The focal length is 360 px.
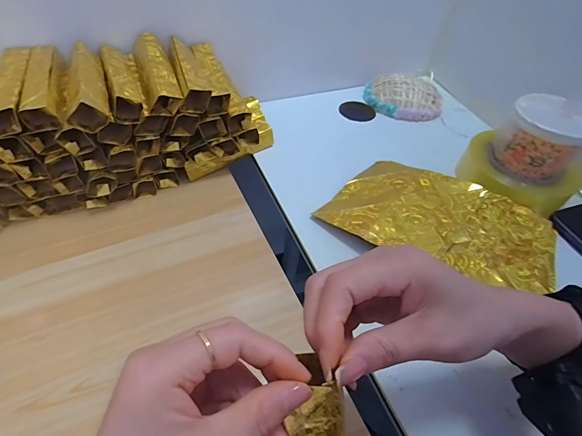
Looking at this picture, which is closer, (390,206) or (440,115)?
(390,206)

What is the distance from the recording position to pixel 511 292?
227mm

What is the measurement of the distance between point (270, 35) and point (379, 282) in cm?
87.3

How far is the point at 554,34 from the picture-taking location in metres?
0.440

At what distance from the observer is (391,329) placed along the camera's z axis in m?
0.186

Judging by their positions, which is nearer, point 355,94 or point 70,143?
point 70,143

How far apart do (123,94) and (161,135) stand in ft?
0.199

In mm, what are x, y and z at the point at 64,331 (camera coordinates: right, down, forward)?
(-216, 108, 325)

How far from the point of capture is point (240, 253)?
40.1cm

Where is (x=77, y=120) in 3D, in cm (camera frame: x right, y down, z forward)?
(-21.5, -9.8, 34.2)

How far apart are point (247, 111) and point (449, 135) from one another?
334mm

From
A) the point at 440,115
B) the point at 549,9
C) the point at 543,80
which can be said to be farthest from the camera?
the point at 440,115

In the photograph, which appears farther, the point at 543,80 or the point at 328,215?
the point at 543,80

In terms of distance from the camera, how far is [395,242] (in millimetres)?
393

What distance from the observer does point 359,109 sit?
0.623 m

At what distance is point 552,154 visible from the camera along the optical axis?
0.429 meters

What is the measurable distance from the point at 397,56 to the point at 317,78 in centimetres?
23.7

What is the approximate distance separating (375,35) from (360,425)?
0.696 meters

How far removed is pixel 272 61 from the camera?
0.951 meters

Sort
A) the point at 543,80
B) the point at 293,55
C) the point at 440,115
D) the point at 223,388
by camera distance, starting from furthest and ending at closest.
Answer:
1. the point at 293,55
2. the point at 440,115
3. the point at 543,80
4. the point at 223,388

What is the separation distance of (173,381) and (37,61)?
1.325 feet

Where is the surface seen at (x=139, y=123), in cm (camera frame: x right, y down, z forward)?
(-16.6, -10.3, 37.9)

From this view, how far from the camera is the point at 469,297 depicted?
0.195 metres
